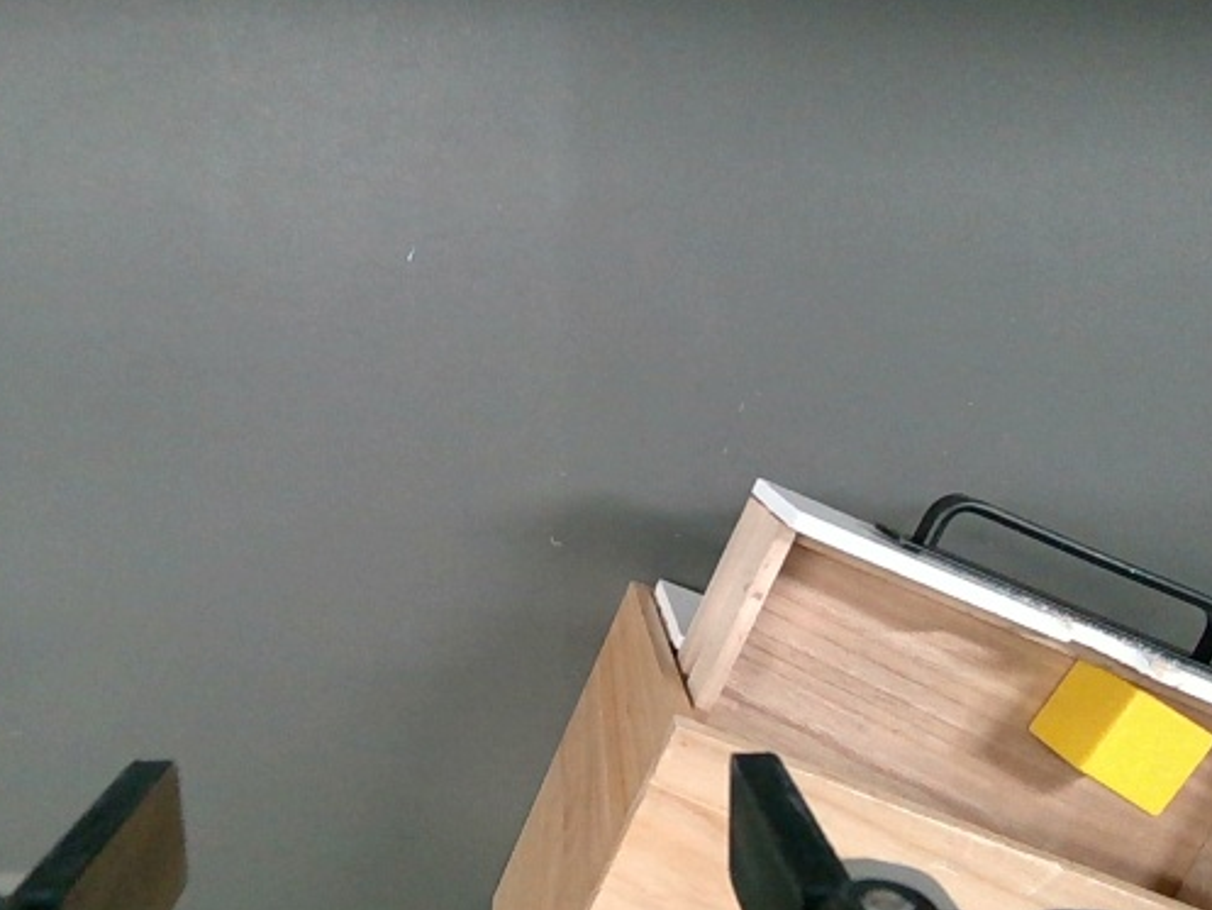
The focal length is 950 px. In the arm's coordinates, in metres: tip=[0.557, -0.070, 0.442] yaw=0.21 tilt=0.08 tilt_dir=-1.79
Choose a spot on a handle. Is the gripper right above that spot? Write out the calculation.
Handle: pixel (954, 506)
Going straight down, the gripper lands at: (527, 446)
Gap right in the picture ≈ 0.215 m
Gap up in the picture ≈ -0.013 m
Picture right, in the arm's axes = (cos(yaw), sin(yaw)) = (cos(0.21), sin(0.21)) = (0.978, 0.208)
Picture up, in the arm's axes = (-sin(yaw), cos(yaw)) = (-0.208, 0.978)
Move = gap right * picture right + gap up * picture up = 0.215 * (0.978, 0.208) + (-0.013) * (-0.208, 0.978) = (0.213, 0.032) m
Target = tip + move = (0.557, -0.070) + (0.213, 0.032) = (0.770, -0.038) m
Length of the move = sqrt(0.213^2 + 0.032^2) = 0.215 m
Lined up (within 0.02 m)? 0.215 >= 0.02, so no
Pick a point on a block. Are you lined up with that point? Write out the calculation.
Block: pixel (1101, 720)
Going straight down, the gripper lands at: (527, 446)
Gap right in the picture ≈ 0.286 m
Gap up in the picture ≈ -0.119 m
Picture right, in the arm's axes = (cos(yaw), sin(yaw)) = (cos(0.21), sin(0.21)) = (0.978, 0.208)
Picture up, in the arm's axes = (-sin(yaw), cos(yaw)) = (-0.208, 0.978)
Move = gap right * picture right + gap up * picture up = 0.286 * (0.978, 0.208) + (-0.119) * (-0.208, 0.978) = (0.304, -0.057) m
Target = tip + move = (0.557, -0.070) + (0.304, -0.057) = (0.861, -0.127) m
Length of the move = sqrt(0.304^2 + (-0.057)^2) = 0.309 m
Lined up (within 0.02 m)? 0.309 >= 0.02, so no
